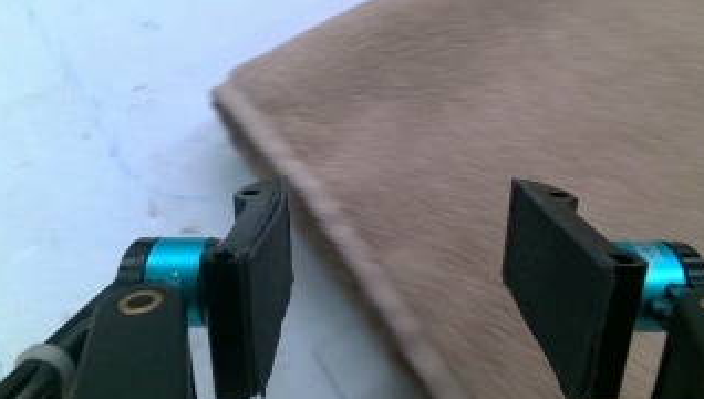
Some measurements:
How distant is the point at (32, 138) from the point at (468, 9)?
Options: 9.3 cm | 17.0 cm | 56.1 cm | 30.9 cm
17.0 cm
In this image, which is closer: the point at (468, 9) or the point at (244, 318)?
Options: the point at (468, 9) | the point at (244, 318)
the point at (244, 318)
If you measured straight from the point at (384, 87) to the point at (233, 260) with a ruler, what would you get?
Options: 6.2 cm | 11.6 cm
11.6 cm
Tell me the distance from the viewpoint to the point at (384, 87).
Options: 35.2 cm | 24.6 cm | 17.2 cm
17.2 cm
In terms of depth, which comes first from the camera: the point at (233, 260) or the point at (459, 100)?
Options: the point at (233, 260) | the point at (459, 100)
the point at (233, 260)
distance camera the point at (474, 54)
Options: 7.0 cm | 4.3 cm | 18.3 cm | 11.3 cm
18.3 cm
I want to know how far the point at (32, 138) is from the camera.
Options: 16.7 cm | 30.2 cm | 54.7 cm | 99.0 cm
16.7 cm
